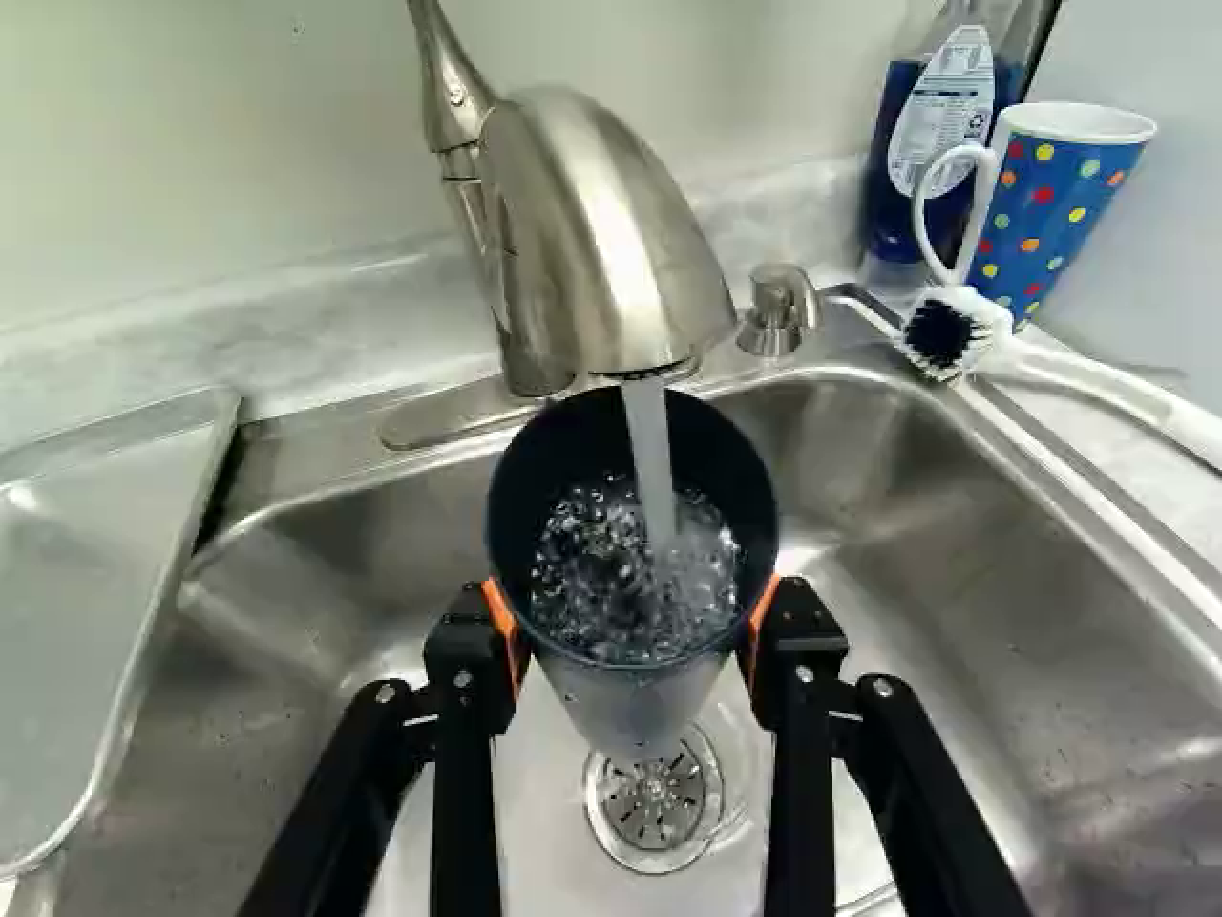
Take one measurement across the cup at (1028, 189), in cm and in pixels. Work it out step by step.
Physical size ~ 10.1 cm
Edges: (965, 146), (1090, 231)
Size in pixels = sqrt((1090 - 965)**2 + (231 - 146)**2) = 151 px
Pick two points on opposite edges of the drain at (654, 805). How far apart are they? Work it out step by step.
Physical size ~ 10.8 cm
Edges: (591, 823), (722, 787)
Size in pixels = sqrt((722 - 591)**2 + (823 - 787)**2) = 136 px
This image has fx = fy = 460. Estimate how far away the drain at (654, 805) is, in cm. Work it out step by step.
Distance from the camera = focal length * physical size / size in pixels = 460 * 10.8 / 136 = 36.5 cm
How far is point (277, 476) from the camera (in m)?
0.339
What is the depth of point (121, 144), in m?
0.273
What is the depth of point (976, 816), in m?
0.089
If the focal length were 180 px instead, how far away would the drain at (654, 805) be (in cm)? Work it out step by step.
Distance from the camera = focal length * physical size / size in pixels = 180 * 10.8 / 136 = 14.3 cm
